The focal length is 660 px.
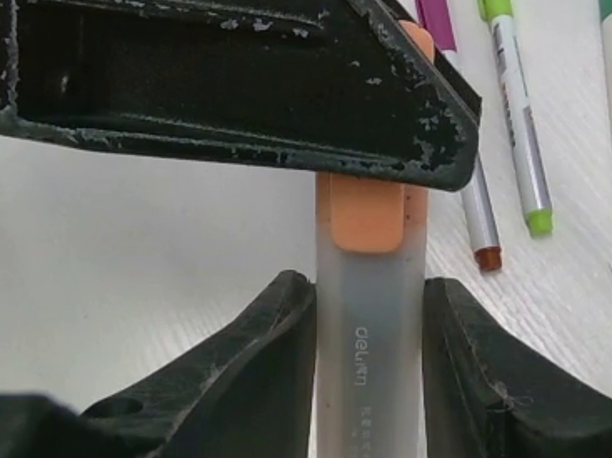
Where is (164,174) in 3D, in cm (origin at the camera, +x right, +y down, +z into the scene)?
(-6.4, -2.5, 30.7)

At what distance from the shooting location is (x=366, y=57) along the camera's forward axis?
113 mm

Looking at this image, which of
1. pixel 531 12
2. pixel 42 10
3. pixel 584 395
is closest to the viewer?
pixel 584 395

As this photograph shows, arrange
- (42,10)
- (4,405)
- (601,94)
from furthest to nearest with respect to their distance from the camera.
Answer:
(601,94), (42,10), (4,405)

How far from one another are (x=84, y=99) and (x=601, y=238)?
0.666ft

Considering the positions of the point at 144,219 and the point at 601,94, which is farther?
the point at 144,219

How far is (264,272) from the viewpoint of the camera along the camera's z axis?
0.28 m

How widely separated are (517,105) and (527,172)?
30 millimetres

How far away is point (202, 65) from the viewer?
11.7 centimetres

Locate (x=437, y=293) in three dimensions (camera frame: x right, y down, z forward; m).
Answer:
(0.026, 0.013, 0.125)

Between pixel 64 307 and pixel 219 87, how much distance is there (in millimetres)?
210

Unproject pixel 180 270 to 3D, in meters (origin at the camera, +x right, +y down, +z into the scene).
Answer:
(-0.053, 0.018, 0.290)

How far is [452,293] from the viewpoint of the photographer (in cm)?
12.5

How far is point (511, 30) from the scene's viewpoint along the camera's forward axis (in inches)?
10.90

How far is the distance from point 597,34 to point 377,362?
0.21m

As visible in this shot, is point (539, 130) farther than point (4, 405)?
Yes

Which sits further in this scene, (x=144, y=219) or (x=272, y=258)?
(x=144, y=219)

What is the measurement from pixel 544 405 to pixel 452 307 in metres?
0.04

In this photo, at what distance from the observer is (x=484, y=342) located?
0.10m

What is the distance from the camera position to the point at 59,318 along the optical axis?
0.30 meters

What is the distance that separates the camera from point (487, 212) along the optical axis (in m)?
0.26

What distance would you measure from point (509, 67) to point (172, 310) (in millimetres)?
177

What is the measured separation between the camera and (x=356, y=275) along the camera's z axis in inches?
5.34
